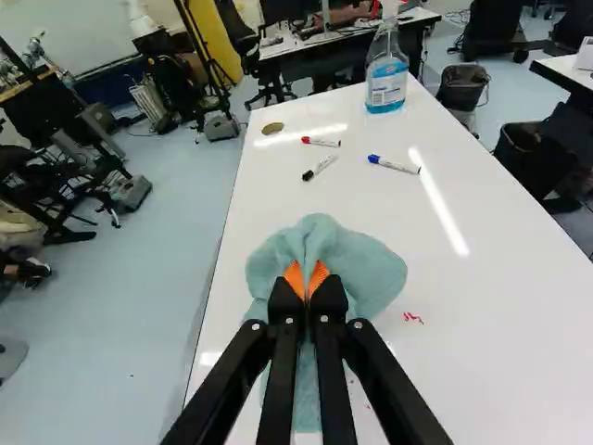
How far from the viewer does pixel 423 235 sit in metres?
0.378

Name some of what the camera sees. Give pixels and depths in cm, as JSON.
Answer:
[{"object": "spray bottle", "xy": [386, 82], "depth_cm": 59.2}, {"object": "white table", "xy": [491, 278], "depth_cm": 31.3}]

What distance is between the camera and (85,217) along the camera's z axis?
6.857 ft

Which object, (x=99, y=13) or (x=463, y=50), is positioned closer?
(x=463, y=50)

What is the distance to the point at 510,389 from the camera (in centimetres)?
23.5

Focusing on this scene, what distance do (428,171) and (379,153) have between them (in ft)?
0.411

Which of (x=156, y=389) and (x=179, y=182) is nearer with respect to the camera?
(x=156, y=389)

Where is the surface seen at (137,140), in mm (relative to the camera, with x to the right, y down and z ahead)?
(-2316, -1258, 3016)

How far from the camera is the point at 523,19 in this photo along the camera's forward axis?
283.9 centimetres

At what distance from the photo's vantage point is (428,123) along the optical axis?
577 mm

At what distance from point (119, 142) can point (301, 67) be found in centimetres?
313.1

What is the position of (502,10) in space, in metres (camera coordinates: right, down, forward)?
(2.052, -2.298, 2.151)

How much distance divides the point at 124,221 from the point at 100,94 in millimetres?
3485

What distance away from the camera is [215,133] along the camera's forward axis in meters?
2.365

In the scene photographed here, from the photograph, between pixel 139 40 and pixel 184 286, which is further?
pixel 139 40

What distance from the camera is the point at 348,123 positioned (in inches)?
25.79

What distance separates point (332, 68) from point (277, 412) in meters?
1.848

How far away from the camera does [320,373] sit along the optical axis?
9.9 cm
